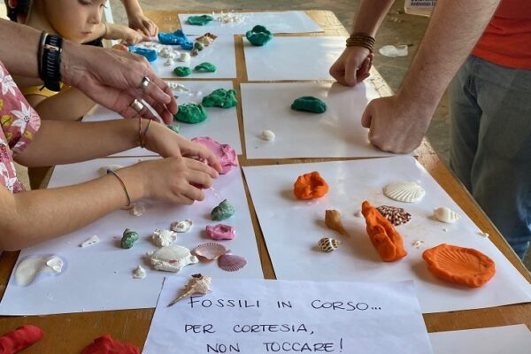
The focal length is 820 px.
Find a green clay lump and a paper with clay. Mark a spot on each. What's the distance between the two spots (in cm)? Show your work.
Green clay lump: pixel (220, 98), depth ≈ 148.7 cm
Paper with clay: pixel (307, 125), depth ≈ 144.0 cm
Difference across the image ≈ 16.2 cm
Depth difference = 148.7 - 144.0 = 4.7 cm
Distance = √(difference across the image² + depth difference²) = √(16.2² + 4.7²) = 16.9 cm
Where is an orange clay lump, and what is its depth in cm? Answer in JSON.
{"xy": [459, 265], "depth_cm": 109.9}
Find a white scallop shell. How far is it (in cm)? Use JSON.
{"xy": [404, 191], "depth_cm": 123.0}
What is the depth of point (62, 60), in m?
1.285
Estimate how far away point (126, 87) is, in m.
1.339
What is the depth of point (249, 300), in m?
1.052
